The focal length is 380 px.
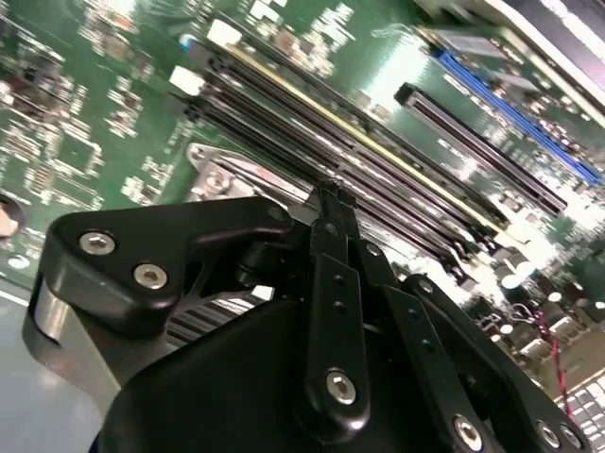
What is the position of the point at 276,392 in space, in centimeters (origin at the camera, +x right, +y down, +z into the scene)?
(-0.4, 3.0, 6.7)

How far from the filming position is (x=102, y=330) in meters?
0.070

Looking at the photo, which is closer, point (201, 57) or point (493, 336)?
point (201, 57)

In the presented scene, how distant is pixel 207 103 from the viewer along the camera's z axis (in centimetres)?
14.5

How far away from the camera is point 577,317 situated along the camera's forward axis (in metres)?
0.195

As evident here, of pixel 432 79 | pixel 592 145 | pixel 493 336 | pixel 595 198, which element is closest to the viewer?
pixel 592 145

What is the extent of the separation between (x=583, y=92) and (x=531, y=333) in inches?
6.21

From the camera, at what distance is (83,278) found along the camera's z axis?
67 millimetres

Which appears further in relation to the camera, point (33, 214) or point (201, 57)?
point (33, 214)

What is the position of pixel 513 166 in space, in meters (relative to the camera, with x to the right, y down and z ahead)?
(0.088, -0.024, 0.154)

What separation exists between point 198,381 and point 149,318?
0.016m

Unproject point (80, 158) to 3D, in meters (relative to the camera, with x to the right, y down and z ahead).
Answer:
(-0.096, -0.029, 0.162)

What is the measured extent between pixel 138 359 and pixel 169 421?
18 millimetres

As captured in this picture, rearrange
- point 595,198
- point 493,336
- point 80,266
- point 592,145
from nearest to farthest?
point 80,266 → point 592,145 → point 595,198 → point 493,336

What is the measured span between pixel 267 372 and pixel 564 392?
0.177 m

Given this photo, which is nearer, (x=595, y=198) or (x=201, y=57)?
(x=201, y=57)

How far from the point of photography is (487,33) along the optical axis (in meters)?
0.081

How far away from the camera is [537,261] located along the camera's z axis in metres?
0.189

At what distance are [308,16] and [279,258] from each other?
0.090 meters

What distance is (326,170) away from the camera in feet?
0.532

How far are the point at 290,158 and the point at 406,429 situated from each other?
114 millimetres

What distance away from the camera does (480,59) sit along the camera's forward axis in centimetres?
10.5

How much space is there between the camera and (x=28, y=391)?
6.62 inches
